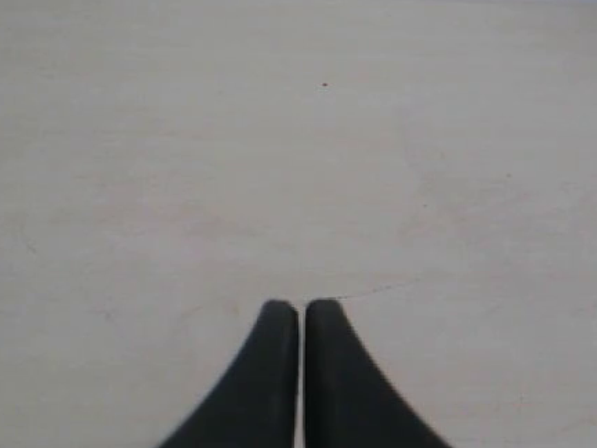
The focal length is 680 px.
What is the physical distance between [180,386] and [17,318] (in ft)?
0.283

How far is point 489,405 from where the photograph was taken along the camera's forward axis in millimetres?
300

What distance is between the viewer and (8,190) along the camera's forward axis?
0.392 meters

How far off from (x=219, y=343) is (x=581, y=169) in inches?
10.39

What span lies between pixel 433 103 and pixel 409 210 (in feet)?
0.424

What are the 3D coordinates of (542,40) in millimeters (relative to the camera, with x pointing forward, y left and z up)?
(581, -212, 159)

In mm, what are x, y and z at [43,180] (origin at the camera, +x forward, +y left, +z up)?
(400, 148, 26)

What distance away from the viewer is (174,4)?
1.958 feet

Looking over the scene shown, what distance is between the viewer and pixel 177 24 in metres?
0.568

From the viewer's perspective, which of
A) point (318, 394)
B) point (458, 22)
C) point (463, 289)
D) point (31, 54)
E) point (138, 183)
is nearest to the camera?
point (318, 394)

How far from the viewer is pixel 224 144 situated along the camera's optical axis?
437mm

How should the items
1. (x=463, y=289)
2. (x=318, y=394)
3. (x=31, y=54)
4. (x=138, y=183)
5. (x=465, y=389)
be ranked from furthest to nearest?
(x=31, y=54)
(x=138, y=183)
(x=463, y=289)
(x=465, y=389)
(x=318, y=394)

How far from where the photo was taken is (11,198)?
15.22 inches

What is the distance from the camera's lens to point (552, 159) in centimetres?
44.4

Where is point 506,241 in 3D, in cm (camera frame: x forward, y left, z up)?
(38.1, -11.6, -0.9)

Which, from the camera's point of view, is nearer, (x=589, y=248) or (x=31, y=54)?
(x=589, y=248)

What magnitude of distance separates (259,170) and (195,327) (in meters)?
0.126

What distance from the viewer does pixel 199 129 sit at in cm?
44.9

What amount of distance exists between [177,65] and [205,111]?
0.070 metres

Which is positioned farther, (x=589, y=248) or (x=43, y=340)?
(x=589, y=248)

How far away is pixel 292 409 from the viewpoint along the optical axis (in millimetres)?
86

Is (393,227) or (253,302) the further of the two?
(393,227)

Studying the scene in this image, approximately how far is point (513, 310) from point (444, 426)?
80mm
